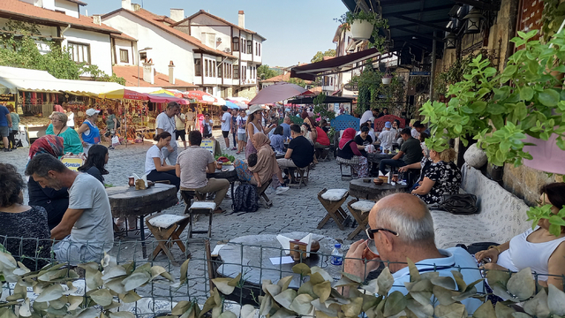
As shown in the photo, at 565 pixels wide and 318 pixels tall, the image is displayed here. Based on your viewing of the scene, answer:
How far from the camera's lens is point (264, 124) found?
26531mm

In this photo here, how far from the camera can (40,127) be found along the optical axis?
1789 centimetres

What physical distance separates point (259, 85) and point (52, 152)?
59.4 meters

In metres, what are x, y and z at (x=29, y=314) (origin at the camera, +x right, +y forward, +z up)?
(-1.22, 1.98, -0.75)

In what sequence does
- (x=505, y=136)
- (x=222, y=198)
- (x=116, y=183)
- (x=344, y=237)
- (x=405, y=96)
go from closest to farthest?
1. (x=505, y=136)
2. (x=344, y=237)
3. (x=222, y=198)
4. (x=116, y=183)
5. (x=405, y=96)

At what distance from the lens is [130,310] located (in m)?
2.23

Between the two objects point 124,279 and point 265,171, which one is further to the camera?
point 265,171

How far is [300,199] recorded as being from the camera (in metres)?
8.80

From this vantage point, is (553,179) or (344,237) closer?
(553,179)

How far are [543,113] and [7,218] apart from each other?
3670 millimetres

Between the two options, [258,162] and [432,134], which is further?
[258,162]

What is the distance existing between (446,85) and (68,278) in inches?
353

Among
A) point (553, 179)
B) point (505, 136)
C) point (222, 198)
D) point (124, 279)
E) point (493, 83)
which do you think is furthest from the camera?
point (222, 198)

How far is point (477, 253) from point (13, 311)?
366 cm

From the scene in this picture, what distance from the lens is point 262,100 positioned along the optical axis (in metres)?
12.6

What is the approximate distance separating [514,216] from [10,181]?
493 centimetres

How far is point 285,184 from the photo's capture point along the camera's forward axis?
10.2 meters

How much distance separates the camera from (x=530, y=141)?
60.0 inches

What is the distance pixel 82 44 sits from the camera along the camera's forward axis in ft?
82.8

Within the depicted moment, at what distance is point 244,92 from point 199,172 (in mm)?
46440

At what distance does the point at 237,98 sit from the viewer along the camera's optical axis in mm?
34438

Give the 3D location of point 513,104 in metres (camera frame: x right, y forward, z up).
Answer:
(0.80, 1.42, 0.19)

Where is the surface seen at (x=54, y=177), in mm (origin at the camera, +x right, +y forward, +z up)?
(-2125, 3830, -177)
